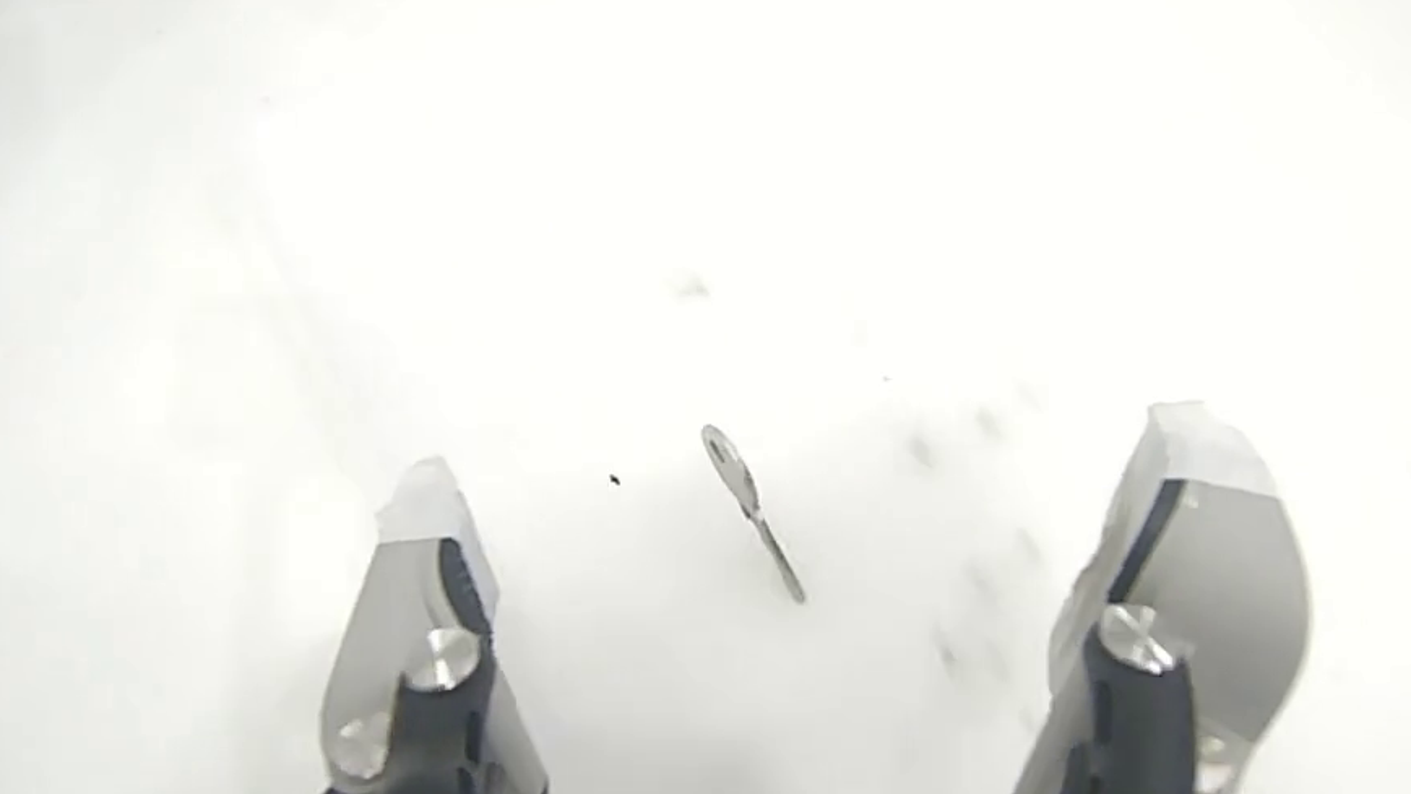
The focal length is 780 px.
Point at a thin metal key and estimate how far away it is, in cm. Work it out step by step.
Pixel: (726, 460)
Endpoints: (706, 426), (804, 591)
Size in the image = sqrt((804 - 706)^2 + (591 - 426)^2) = 192 px
Real size ≈ 3.9 cm
Depth = focal length * real size / size in the image = 780 * 3.9 / 192 = 15.8 cm
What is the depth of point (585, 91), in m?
0.194
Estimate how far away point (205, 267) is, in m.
0.173
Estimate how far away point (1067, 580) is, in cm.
15.8
